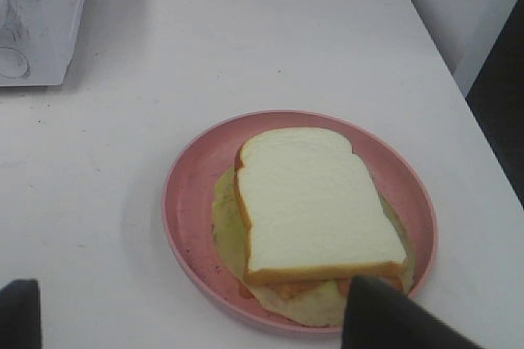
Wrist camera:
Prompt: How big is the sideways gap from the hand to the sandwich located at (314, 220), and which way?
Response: Right 9.2 cm.

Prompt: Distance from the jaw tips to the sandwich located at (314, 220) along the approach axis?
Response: 23.1 cm.

